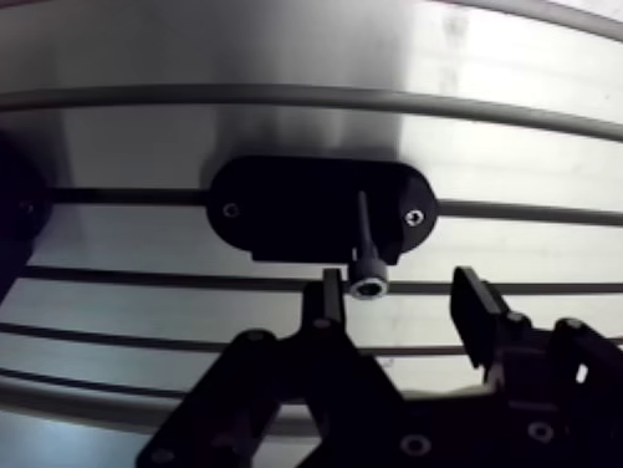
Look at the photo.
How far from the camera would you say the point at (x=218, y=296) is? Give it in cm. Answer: 24.9
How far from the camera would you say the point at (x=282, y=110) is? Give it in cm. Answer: 19.4
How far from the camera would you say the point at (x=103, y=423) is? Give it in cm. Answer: 30.3
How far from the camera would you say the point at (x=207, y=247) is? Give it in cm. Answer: 23.2
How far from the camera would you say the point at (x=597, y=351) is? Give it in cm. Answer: 11.3
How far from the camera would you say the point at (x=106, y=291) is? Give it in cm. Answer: 24.7
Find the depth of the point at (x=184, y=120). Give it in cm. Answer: 19.5
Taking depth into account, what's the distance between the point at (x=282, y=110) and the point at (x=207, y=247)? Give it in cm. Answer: 7.9
